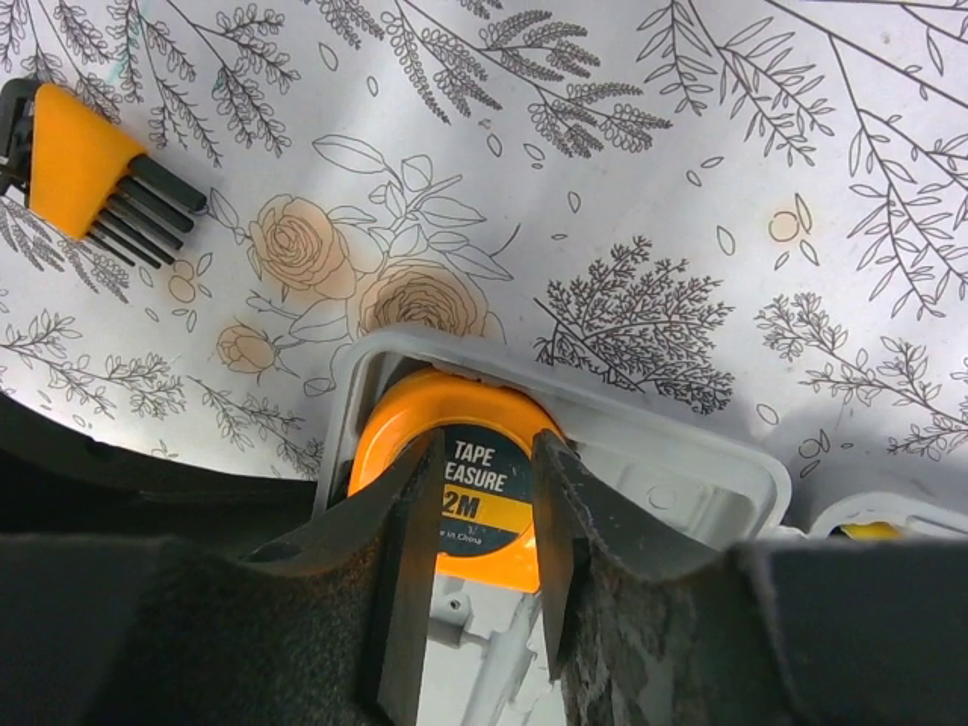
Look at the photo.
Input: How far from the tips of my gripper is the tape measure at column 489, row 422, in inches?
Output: 0.2 inches
